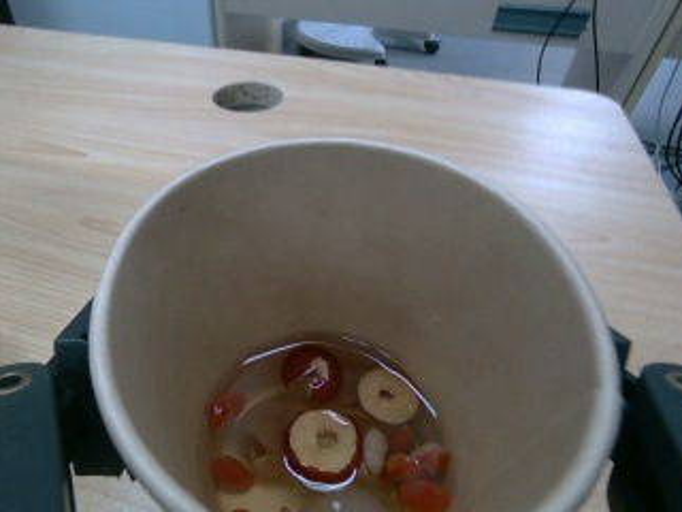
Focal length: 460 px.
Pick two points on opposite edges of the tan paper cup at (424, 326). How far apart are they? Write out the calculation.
True size ≈ 7.6 cm
Endpoints: (92, 326), (606, 326)
Size in the image = 606 - 92 = 514 px
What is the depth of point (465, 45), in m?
1.98
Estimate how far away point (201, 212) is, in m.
0.09
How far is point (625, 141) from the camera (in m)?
0.28
